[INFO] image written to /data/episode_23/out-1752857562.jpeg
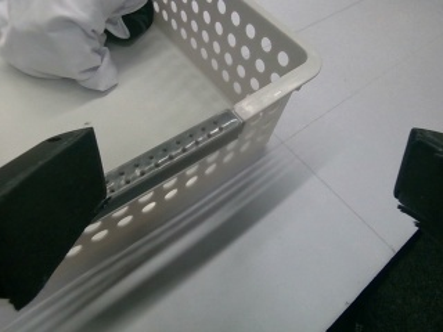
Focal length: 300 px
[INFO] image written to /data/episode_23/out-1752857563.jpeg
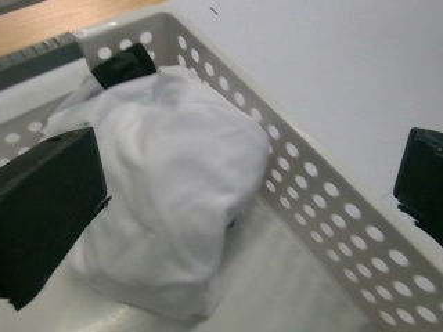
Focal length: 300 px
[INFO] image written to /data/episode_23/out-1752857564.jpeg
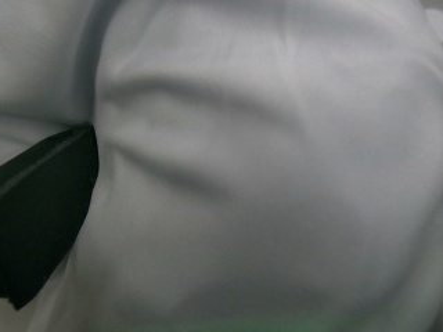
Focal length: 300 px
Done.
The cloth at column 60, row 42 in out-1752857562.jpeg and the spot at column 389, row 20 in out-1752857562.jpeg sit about 336 millimeters from each other.
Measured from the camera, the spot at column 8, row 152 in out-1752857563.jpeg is 196 millimeters away.
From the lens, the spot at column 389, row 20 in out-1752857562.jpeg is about 333 millimeters away.
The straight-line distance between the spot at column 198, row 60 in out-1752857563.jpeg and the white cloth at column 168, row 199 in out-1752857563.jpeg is 101 millimeters.
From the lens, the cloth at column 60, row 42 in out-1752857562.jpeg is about 206 millimeters away.
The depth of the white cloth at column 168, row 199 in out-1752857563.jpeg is 145 millimeters.
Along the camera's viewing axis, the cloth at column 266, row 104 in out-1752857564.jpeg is 66 millimeters out.
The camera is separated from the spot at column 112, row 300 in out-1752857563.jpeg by 186 millimeters.
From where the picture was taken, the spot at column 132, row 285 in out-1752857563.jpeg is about 149 millimeters away.
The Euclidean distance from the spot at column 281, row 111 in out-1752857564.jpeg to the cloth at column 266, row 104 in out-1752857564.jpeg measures 4 millimeters.
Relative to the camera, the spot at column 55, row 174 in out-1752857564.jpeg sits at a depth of 72 millimeters.
